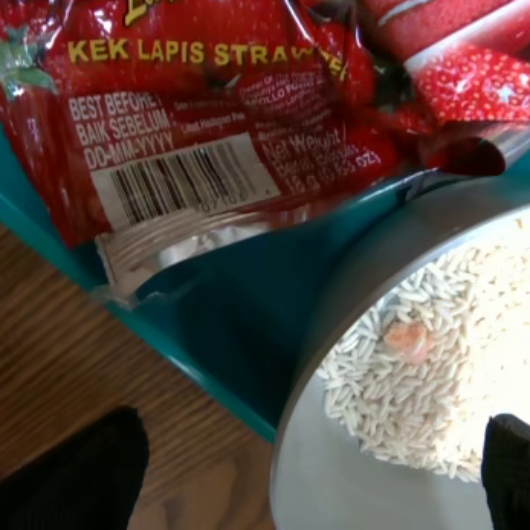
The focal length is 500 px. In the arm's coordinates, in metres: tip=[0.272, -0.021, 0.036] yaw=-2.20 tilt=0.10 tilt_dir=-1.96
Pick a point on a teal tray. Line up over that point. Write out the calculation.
Teal tray: at (225, 324)
Going straight down, the gripper lands at: (298, 311)
Error right in the image ≈ -0.019 m
Error up in the image ≈ -0.001 m
Image right, in the arm's axes = (cos(yaw), sin(yaw)) = (cos(-2.20), sin(-2.20)) = (-0.589, -0.808)
Image up, in the arm's axes = (-sin(yaw), cos(yaw)) = (0.808, -0.589)
Move = error right × image right + error up × image up = -0.019 × (-0.589, -0.808) + (-0.001) × (0.808, -0.589) = (0.010, 0.016) m
New position = tip + move = (0.272, -0.021) + (0.010, 0.016) = (0.282, -0.005) m
Length of the move = √(0.010² + 0.016²) = 0.019 m
Already lined up (within 0.02 m)? 0.019 < 0.02, so yes
